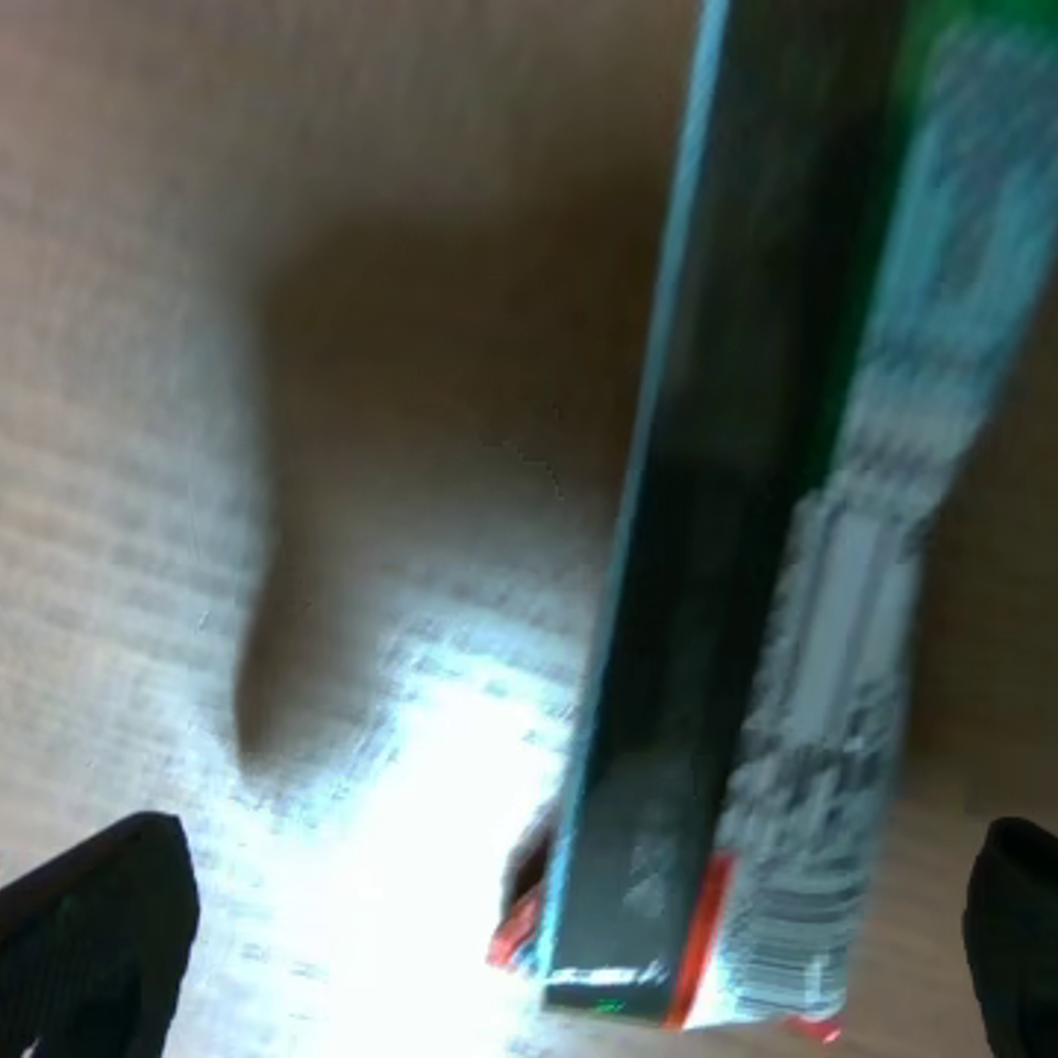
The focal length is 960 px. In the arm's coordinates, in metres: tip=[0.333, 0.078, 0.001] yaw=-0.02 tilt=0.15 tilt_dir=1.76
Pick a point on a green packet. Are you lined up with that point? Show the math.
Green packet: at (894, 121)
Where the gripper would land: (563, 867)
Gap right in the image ≈ 0.023 m
Gap up in the image ≈ 0.068 m
Image right, in the arm's axes = (cos(yaw), sin(yaw)) = (cos(-0.02), sin(-0.02)) = (1.000, -0.020)
Image up, in the arm's axes = (-sin(yaw), cos(yaw)) = (0.020, 1.000)
Move = gap right * image right + gap up * image up = 0.023 * (1.000, -0.020) + 0.068 * (0.020, 1.000) = (0.024, 0.068) m
Goal = tip + move = (0.333, 0.078) + (0.024, 0.068) = (0.357, 0.146) m
Distance to move = sqrt(0.024^2 + 0.068^2) = 0.072 m
Lined up (within 0.02 m)? 0.072 >= 0.02, so no
